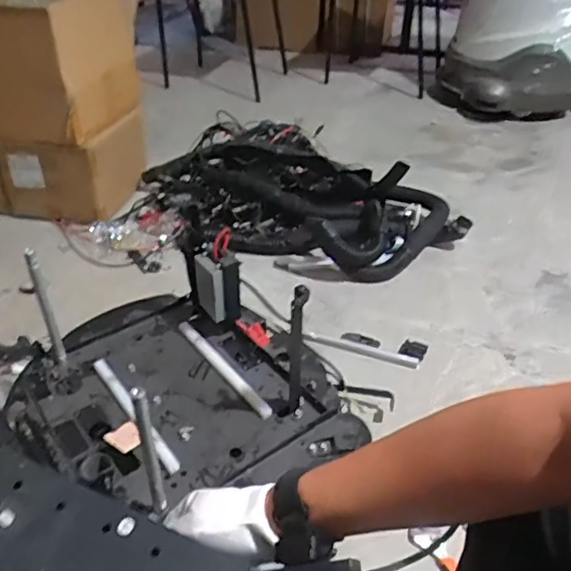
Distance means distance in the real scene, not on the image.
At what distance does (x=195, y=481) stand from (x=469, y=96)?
6.476 ft

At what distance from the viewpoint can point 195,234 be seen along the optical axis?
109.7cm

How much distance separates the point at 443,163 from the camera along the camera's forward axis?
1891 mm

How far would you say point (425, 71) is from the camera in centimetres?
270.7

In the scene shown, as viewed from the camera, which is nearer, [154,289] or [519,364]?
[519,364]

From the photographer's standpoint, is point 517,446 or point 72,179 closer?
point 517,446

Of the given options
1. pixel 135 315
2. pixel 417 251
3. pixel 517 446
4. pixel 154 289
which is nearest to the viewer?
pixel 517 446

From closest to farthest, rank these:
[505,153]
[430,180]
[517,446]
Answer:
[517,446] → [430,180] → [505,153]

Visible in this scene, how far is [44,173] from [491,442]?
1478 millimetres

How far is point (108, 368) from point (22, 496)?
26.09 inches

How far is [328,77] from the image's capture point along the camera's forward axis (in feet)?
8.575

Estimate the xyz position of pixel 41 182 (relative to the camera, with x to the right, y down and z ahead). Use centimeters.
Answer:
(-66.0, -27.9, 158.0)

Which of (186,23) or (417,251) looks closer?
(417,251)

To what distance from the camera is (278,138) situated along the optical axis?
68.57 inches

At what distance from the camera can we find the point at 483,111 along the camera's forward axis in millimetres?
2357

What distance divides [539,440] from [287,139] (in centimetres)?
148.5

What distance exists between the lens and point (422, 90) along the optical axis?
259.7cm

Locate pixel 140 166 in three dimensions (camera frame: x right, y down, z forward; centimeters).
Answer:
(-45.1, -36.9, 182.4)

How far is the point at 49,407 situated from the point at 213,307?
13.51 inches

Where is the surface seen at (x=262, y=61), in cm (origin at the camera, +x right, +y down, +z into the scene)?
(-9.5, -94.4, 246.2)

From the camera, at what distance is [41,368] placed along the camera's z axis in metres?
1.039

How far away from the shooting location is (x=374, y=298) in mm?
1420

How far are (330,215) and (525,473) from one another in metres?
1.328
